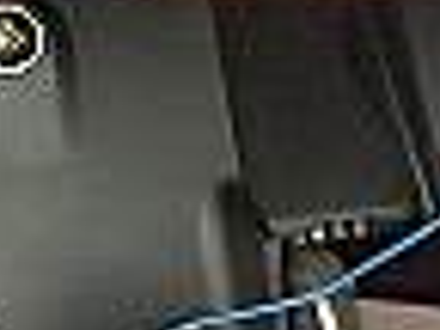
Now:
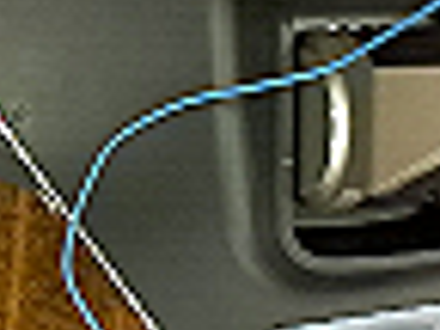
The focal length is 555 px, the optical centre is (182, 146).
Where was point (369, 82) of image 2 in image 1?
[357, 313]
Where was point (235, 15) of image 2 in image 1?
[223, 234]
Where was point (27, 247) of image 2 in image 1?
out of view
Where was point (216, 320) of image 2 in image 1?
out of view
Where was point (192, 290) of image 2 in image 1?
out of view
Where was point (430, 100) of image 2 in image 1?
out of view
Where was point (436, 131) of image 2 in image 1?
out of view
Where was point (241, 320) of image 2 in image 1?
out of view
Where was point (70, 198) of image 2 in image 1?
out of view
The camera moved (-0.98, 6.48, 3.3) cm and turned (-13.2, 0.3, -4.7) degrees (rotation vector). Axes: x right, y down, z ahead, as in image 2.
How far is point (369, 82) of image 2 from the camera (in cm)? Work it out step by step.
Same point in image 1: (357, 313)
Lens distortion: small
Without the rotation = (357, 313) rotated by (13.2, -0.3, 4.7) degrees = (338, 193)
Shift in y = 193 - 82 = 111 px
Pixels from centre = 193 - 146 = 47 px
Depth = (focal length × move down - pixels from centre × move ahead) / shift = (555 × 6.48 - 47 × 3.3) / 111 = (3596.4 - 155.1) / 111 = 3441.3 / 111 = 31.0 cm
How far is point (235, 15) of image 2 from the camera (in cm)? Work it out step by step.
Same point in image 1: (223, 234)
Lens distortion: small
Without the rotation = (223, 234) rotated by (13.2, -0.3, 4.7) degrees = (218, 108)
Shift in y = 108 - 15 = 93 px
Pixels from centre = 108 - 146 = -38 px
Depth = (focal length × move down - pixels from centre × move ahead) / shift = (555 × 6.48 - (-38) × 3.3) / 93 = (3596.4 - (-125.4)) / 93 = 3721.8 / 93 = 40.0 cm
